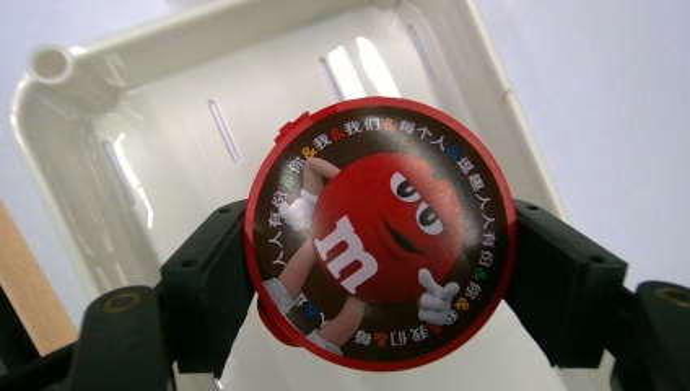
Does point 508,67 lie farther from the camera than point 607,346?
Yes
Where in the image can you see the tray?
74,105
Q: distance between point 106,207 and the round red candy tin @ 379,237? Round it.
15 centimeters
